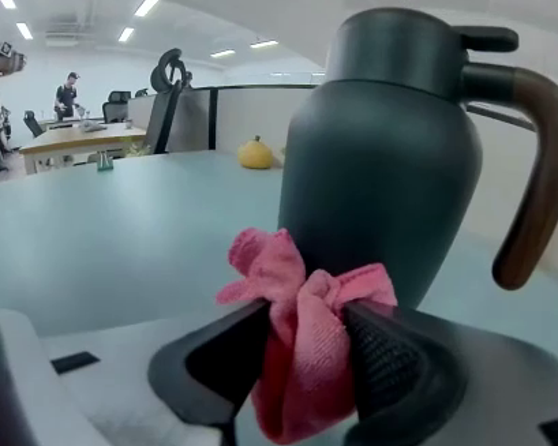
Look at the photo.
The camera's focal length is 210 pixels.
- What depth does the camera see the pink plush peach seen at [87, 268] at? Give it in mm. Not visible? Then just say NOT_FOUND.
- NOT_FOUND
- Do you see a kettle anywhere? True or false?
- true
